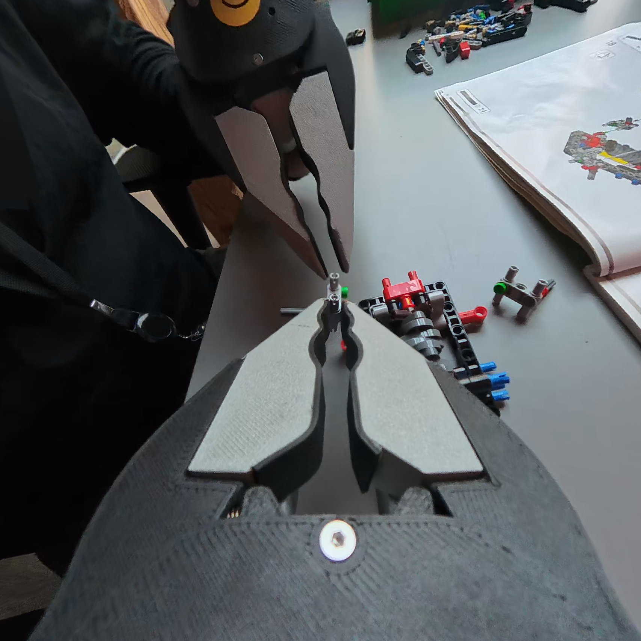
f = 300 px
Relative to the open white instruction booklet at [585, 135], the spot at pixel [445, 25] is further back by 17 centimeters.
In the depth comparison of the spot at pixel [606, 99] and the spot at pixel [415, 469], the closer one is the spot at pixel [415, 469].
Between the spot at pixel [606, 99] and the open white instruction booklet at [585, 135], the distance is 6 centimeters.
